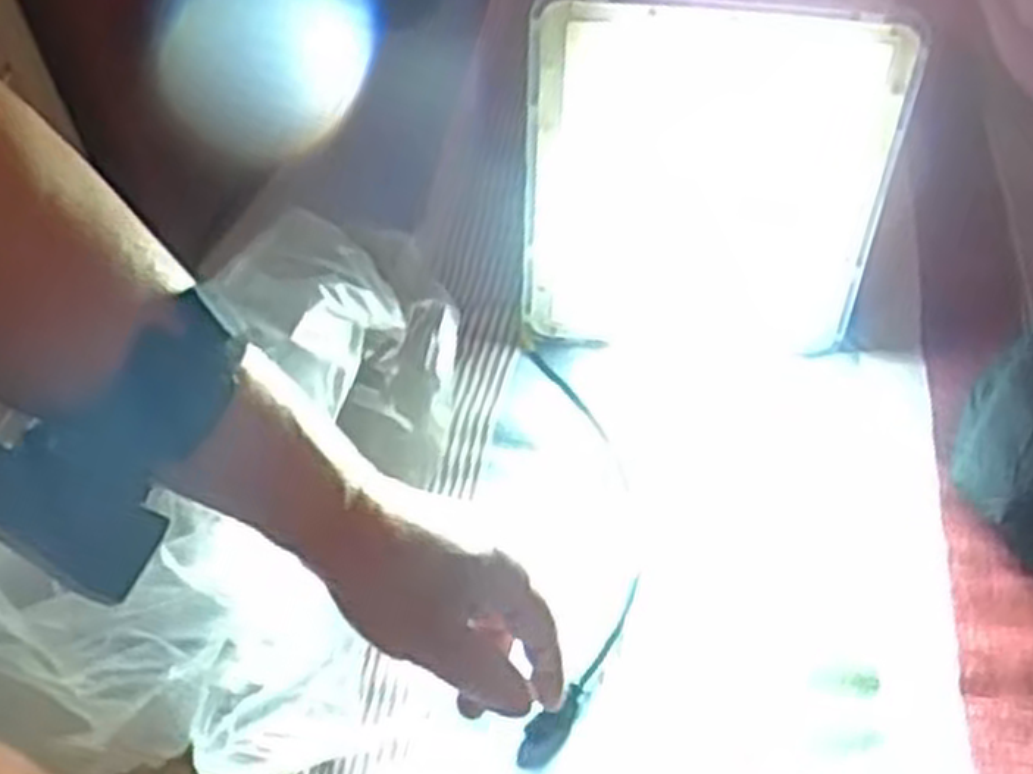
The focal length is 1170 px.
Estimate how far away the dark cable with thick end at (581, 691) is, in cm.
73.5
